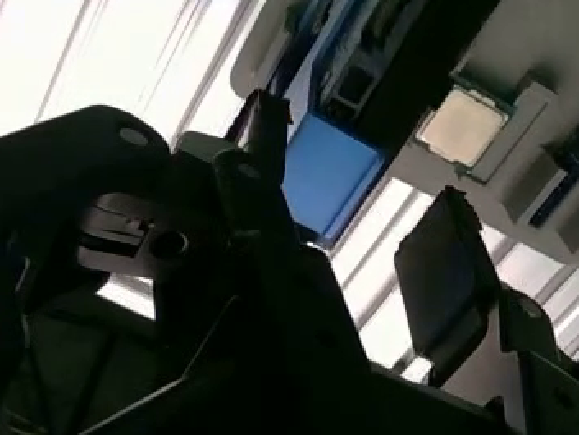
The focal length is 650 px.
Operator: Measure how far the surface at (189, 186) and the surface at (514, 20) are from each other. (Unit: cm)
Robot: 22.5
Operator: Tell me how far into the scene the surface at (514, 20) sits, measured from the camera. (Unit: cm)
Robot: 28.2
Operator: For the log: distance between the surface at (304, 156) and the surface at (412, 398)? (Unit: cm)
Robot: 7.8
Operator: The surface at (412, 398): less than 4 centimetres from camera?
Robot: No.
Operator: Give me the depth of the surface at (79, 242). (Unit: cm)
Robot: 9.8
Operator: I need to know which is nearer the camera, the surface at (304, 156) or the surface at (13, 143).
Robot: surface at (13, 143)
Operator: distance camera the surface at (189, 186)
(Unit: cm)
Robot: 10.7
